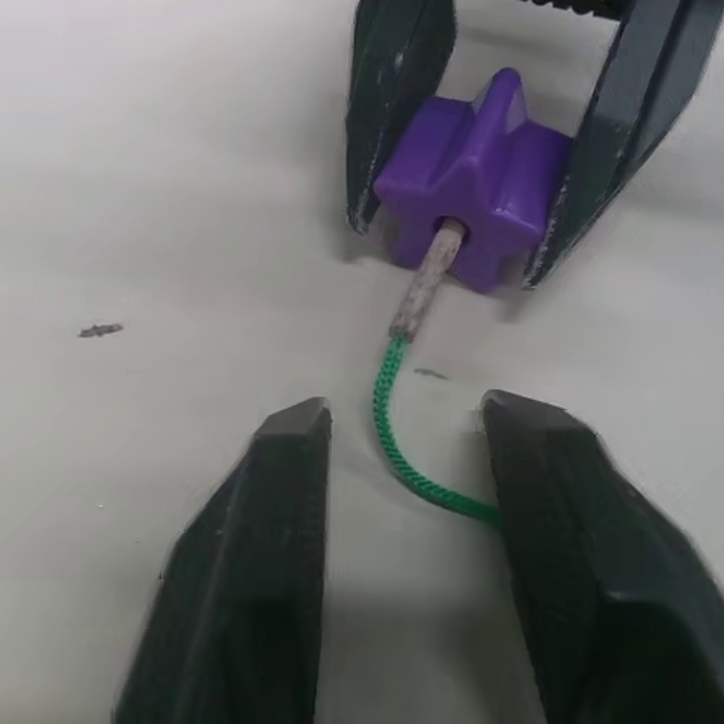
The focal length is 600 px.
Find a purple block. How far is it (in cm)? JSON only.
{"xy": [475, 187], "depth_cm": 9.9}
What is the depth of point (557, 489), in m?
0.068
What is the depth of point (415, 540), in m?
0.092
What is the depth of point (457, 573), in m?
0.089
